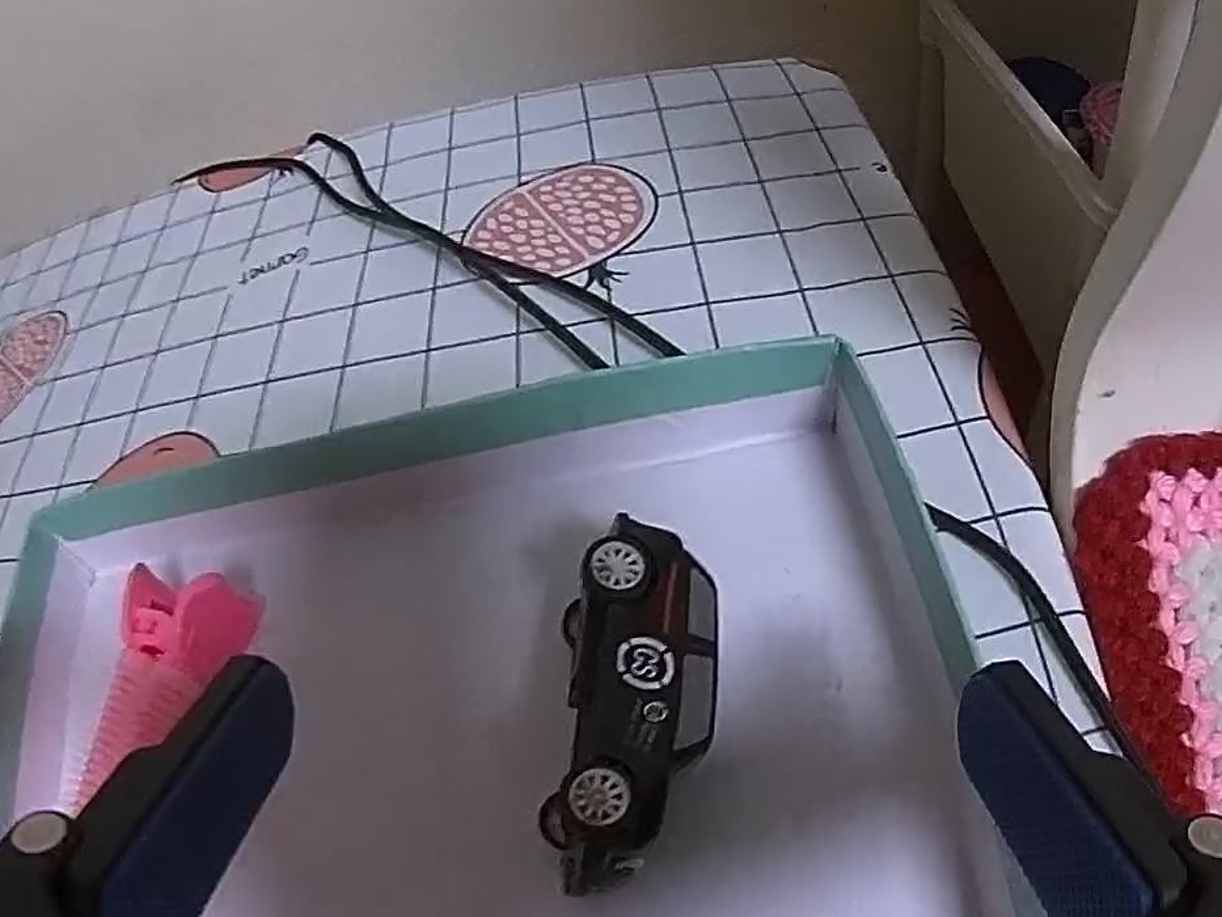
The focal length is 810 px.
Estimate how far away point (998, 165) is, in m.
0.320
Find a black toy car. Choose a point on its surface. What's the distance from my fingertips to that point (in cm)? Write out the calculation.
Where the fingertips would meet: at (625, 649), depth ~ 12.9 cm
Black toy car: at (643, 624), depth ~ 14.4 cm
Ahead = object depth - fingertip depth = 14.4 - 12.9 = 1.5 cm
Right of the fingertips ~ 0.3 cm
Down from the fingertips ~ -0.1 cm
Straight-line distance = sqrt(ahead**2 + right**2 + down**2) = sqrt(1.5**2 + 0.3**2 + (-0.1)**2) = 1.5 cm
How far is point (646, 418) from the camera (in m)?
0.193
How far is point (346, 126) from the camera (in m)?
0.417
